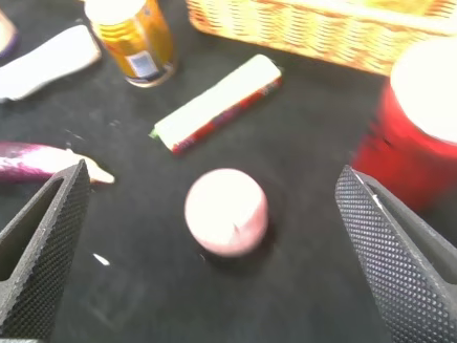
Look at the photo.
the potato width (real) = 2.7 inches
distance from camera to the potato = 10.5 inches
